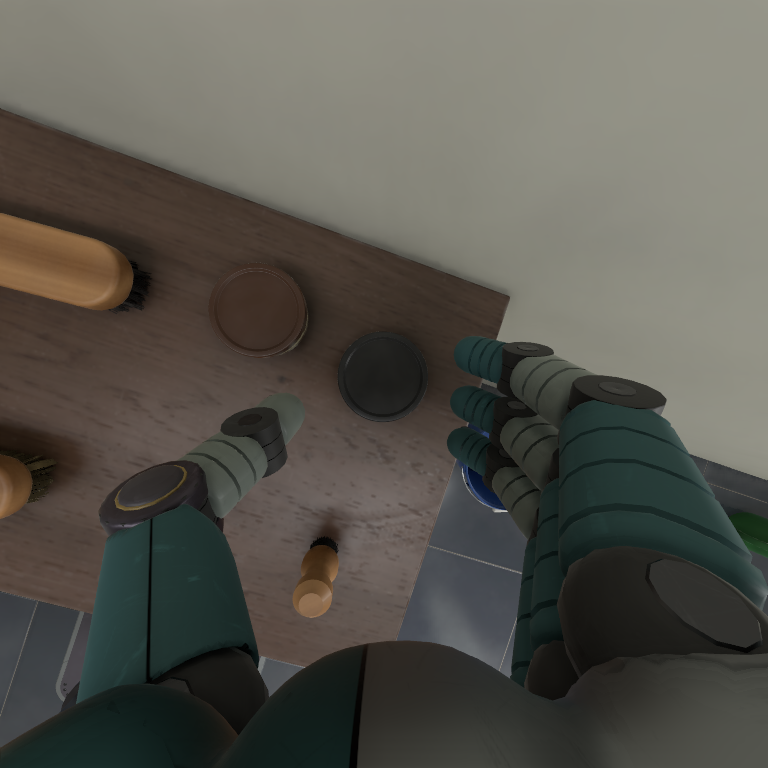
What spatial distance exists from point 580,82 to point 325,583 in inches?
12.23

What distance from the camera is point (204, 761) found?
0.039 m

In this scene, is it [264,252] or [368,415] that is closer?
[368,415]

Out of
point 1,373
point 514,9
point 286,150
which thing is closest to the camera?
point 514,9

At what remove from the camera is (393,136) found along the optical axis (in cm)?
14.8

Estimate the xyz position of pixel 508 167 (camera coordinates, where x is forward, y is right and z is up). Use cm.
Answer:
(14.4, 6.5, 11.3)

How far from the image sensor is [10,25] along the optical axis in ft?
0.521

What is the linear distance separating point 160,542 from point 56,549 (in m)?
0.305

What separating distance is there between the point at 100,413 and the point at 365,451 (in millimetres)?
249

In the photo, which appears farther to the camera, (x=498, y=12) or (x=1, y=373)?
(x=1, y=373)

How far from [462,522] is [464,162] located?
4.037 feet

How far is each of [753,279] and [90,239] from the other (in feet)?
1.489

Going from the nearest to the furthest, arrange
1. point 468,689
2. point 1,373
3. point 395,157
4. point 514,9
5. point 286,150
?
point 468,689
point 514,9
point 395,157
point 286,150
point 1,373

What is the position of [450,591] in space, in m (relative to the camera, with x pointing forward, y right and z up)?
(1.136, 0.273, -0.851)

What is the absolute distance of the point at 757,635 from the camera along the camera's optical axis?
3.8cm

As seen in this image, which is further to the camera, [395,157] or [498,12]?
[395,157]

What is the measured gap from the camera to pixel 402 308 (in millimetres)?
274

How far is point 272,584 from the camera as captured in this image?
0.892 feet

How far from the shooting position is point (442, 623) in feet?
3.730

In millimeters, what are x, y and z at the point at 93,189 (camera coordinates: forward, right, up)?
(252, -264, 177)

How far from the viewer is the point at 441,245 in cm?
23.6

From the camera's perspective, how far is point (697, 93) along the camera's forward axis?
9.4cm

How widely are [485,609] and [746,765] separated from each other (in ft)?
4.880
